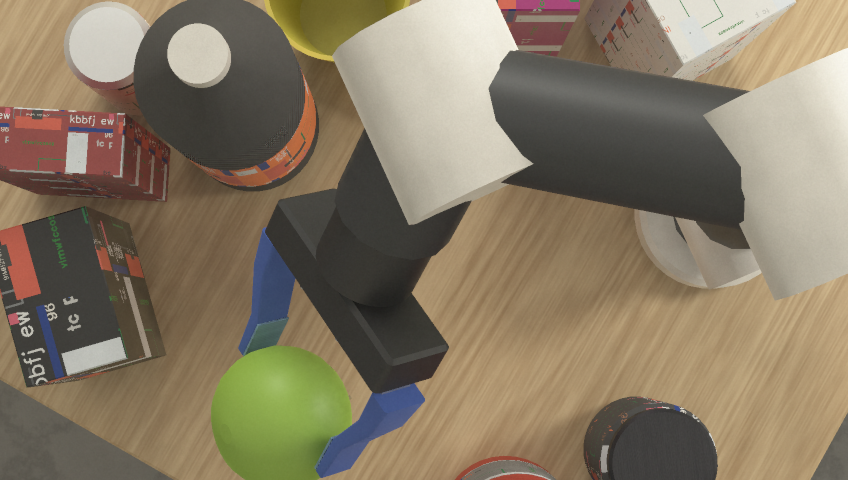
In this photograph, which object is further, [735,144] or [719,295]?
[719,295]

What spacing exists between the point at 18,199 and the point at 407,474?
0.316 m

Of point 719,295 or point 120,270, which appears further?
point 719,295

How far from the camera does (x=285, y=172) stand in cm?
115.5

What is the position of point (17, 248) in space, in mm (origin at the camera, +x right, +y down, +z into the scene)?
(-233, 5, 1042)

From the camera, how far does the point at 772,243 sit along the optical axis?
734mm

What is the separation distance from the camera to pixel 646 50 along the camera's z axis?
1.076 m

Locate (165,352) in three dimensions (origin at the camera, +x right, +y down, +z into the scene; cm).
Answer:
(-17.0, 7.4, 120.0)

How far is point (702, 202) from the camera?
29.44 inches

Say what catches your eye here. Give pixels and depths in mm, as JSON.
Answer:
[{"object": "box", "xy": [82, 154], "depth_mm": 1018}]

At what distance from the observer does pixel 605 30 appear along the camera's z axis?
1.165 meters

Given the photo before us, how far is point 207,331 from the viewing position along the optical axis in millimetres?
1203

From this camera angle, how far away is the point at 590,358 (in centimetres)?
120.4

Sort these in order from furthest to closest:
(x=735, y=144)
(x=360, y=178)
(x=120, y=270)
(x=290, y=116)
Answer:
(x=120, y=270) → (x=290, y=116) → (x=360, y=178) → (x=735, y=144)

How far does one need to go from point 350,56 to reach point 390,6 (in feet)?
1.373

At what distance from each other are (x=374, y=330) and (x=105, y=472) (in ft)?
4.106

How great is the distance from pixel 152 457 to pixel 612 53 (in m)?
0.401

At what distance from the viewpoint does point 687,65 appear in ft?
3.357
